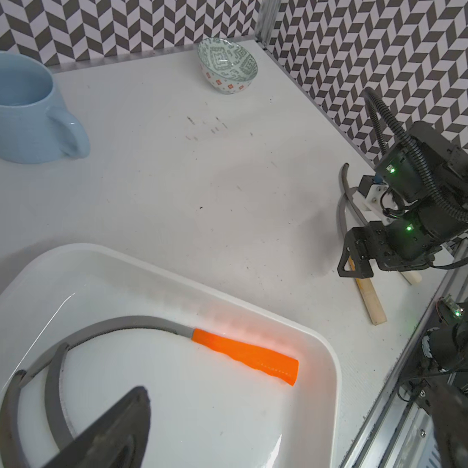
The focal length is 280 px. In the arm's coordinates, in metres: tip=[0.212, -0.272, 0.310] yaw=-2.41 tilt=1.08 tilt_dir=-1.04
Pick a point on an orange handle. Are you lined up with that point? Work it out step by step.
Orange handle: at (262, 359)
Spot straight below the gripper: (184, 416)
Offset right in the picture ≈ 0.089 m
Offset up in the picture ≈ 0.061 m
Picture right, in the arm's axes = (cos(yaw), sin(yaw)) = (cos(-2.41), sin(-2.41)) = (-0.744, -0.668)
Picture up, in the arm's axes = (-sin(yaw), cos(yaw)) = (0.668, -0.744)
Move = offset right × picture right + offset up × picture up = 0.089 × (-0.744, -0.668) + 0.061 × (0.668, -0.744) = (-0.025, -0.105) m
Target = tip + move = (0.212, -0.272) + (-0.025, -0.105) = (0.187, -0.377) m
Length of the move = √((-0.025)² + (-0.105)²) = 0.108 m
Lined up (within 0.02 m)? 0.108 ≥ 0.02, so no
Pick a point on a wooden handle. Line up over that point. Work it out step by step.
Wooden handle: at (364, 290)
Spot straight below the gripper: (184, 416)
Offset right in the picture ≈ 0.267 m
Offset up in the picture ≈ 0.173 m
Picture right, in the arm's axes = (cos(yaw), sin(yaw)) = (cos(-2.41), sin(-2.41)) = (-0.744, -0.668)
Picture up, in the arm's axes = (-sin(yaw), cos(yaw)) = (0.668, -0.744)
Move = offset right × picture right + offset up × picture up = 0.267 × (-0.744, -0.668) + 0.173 × (0.668, -0.744) = (-0.083, -0.307) m
Target = tip + move = (0.212, -0.272) + (-0.083, -0.307) = (0.129, -0.579) m
Length of the move = √((-0.083)² + (-0.307)²) = 0.318 m
Lined up already (within 0.02 m)? 0.318 ≥ 0.02, so no
